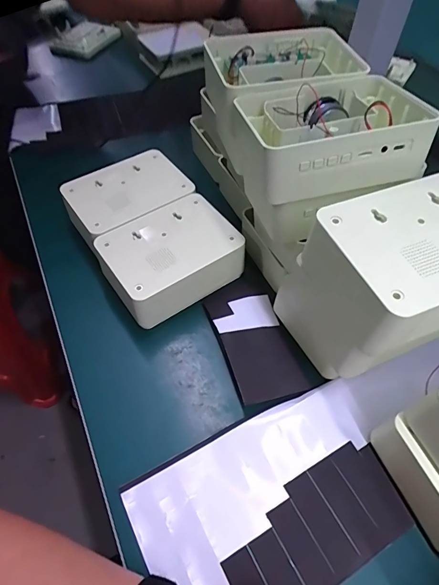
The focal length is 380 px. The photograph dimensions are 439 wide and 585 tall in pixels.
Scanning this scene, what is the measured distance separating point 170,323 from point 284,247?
15.3 cm

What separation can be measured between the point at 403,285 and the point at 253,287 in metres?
0.236

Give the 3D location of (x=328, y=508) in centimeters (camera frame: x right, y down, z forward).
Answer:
(9.0, 17.9, 31.5)

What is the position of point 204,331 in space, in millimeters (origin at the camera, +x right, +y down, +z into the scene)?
(-16, 42, 409)

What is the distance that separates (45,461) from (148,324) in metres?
0.875

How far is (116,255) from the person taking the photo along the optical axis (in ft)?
1.330

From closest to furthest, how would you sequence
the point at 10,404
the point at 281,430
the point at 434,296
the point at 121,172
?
the point at 434,296 → the point at 281,430 → the point at 121,172 → the point at 10,404

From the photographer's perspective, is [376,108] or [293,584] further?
[376,108]

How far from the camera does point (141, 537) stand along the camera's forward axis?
0.309 m

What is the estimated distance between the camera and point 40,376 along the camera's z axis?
1.125 meters

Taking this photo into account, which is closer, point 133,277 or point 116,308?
point 133,277

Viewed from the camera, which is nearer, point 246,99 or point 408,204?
point 408,204

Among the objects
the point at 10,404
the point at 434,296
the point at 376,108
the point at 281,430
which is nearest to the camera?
the point at 434,296

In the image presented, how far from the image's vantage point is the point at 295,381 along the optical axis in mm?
373

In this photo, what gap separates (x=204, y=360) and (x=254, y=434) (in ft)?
0.296

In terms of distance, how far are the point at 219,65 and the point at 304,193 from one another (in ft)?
0.647

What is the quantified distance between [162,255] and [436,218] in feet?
0.826

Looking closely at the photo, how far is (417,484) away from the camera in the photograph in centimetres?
31.6

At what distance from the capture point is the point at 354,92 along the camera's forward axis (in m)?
0.344

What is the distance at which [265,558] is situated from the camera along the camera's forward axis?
0.296m

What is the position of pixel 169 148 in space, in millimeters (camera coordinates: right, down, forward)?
(-97, -278, 736)

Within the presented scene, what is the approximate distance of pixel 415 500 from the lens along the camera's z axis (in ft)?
1.030

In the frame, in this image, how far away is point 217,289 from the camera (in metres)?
0.439
